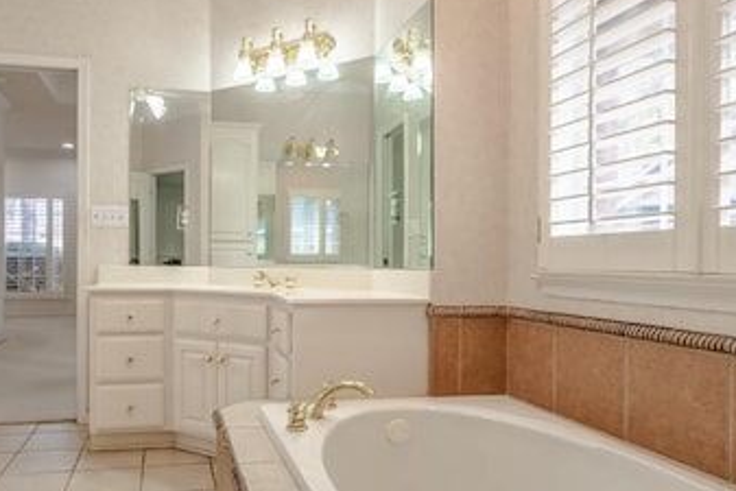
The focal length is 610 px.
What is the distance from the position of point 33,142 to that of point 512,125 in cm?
661

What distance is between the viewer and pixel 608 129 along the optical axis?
5.93 feet

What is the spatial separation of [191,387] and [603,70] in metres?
2.07

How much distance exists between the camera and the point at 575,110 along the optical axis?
1960 mm

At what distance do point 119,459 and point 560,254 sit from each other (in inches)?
82.7

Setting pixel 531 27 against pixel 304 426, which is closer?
pixel 304 426

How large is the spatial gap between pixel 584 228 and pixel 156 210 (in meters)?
2.29

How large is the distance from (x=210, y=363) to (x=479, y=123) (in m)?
1.53

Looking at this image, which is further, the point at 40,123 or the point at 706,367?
the point at 40,123

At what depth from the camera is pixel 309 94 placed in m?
3.20

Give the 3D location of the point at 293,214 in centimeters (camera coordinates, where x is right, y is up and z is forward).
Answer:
(-41, 15, 319)

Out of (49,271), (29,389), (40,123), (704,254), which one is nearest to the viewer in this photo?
(704,254)

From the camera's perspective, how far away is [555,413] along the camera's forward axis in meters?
1.98

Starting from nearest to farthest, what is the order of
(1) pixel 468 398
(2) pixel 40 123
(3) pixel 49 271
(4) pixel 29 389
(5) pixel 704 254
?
1. (5) pixel 704 254
2. (1) pixel 468 398
3. (4) pixel 29 389
4. (2) pixel 40 123
5. (3) pixel 49 271

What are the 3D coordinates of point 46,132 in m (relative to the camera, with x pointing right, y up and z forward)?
(-3.85, 1.36, 6.83)

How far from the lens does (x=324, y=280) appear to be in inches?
122

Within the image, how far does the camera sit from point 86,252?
3.18 metres

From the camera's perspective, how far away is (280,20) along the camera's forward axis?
3317mm

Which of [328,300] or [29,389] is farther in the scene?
[29,389]

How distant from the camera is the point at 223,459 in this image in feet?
5.31

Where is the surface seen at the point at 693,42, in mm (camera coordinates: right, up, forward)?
(699, 441, 1528)

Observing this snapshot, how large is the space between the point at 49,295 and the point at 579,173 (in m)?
7.89

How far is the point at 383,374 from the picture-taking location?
2.29 meters
